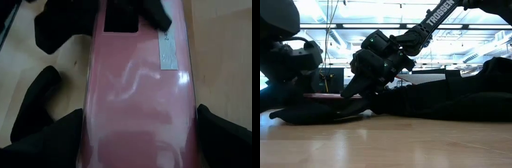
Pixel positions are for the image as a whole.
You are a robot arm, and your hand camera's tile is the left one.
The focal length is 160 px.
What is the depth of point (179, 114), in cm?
9.9
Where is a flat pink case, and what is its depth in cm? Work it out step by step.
Location: (138, 98)
Edge pixels: (88, 88), (193, 88)
Apparent span = 193 − 88 = 105 px
Real span ≈ 7.1 cm
Distance = focal length × real span ÷ apparent span = 160 × 7.1 ÷ 105 = 10.8 cm
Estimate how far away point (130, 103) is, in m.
0.103
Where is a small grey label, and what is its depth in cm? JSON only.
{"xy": [168, 51], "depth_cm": 11.6}
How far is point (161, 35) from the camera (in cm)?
12.1
